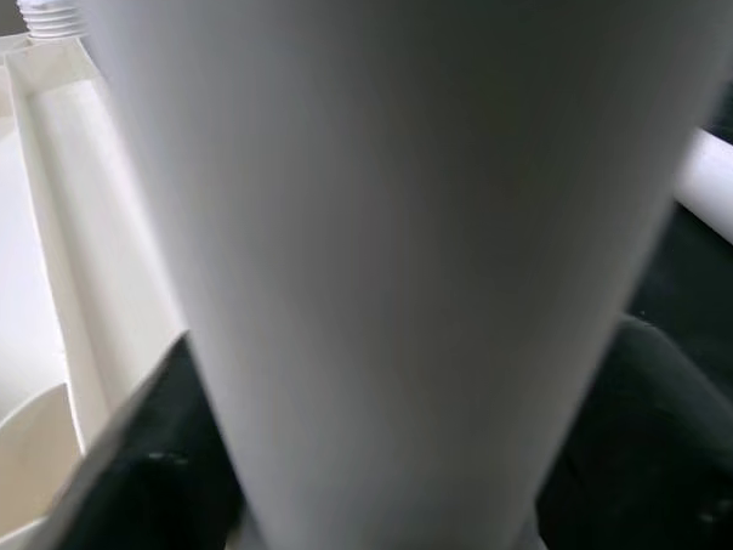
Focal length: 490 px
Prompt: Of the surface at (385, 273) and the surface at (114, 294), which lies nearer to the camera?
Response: the surface at (385, 273)

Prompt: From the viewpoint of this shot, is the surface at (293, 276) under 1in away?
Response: no

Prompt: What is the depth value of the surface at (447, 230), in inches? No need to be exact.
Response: ~2in

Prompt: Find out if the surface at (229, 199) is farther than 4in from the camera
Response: no

